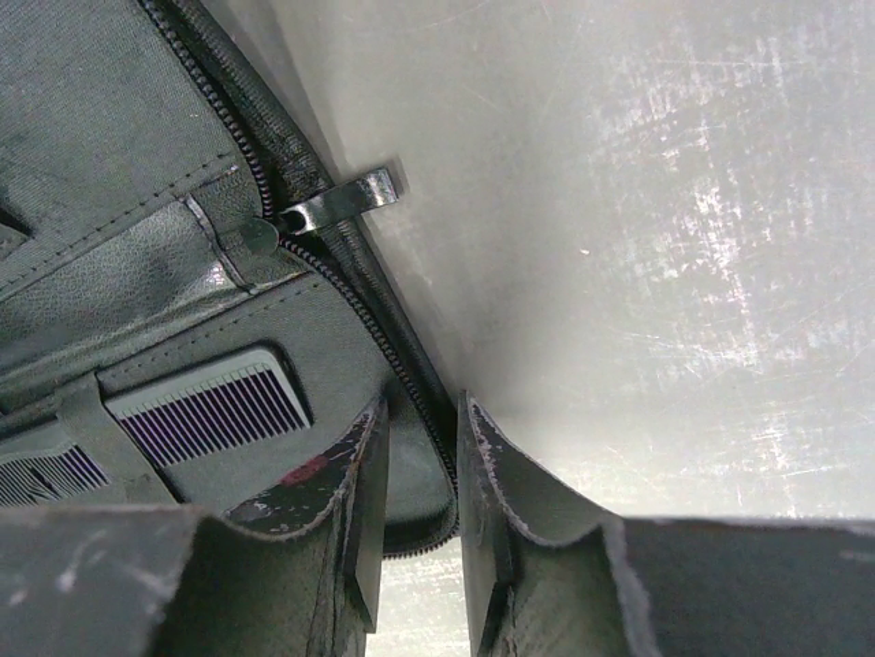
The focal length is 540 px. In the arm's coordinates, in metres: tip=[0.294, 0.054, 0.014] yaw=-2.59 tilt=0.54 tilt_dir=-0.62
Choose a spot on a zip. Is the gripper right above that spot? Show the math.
Zip: pixel (393, 362)
Where the gripper would land: (423, 405)
Offset right in the picture ≈ -0.006 m
Offset up in the picture ≈ 0.015 m
Picture right, in the arm's axes = (cos(yaw), sin(yaw)) = (cos(-2.59), sin(-2.59)) = (-0.852, -0.524)
Picture up, in the arm's axes = (-sin(yaw), cos(yaw)) = (0.524, -0.852)
Move = offset right * picture right + offset up * picture up = -0.006 * (-0.852, -0.524) + 0.015 * (0.524, -0.852) = (0.013, -0.010) m
Goal = tip + move = (0.294, 0.054) + (0.013, -0.010) = (0.307, 0.044) m
Length of the move = sqrt(0.013^2 + (-0.010)^2) = 0.016 m
Lined up (within 0.02 m)? 0.016 < 0.02, so yes
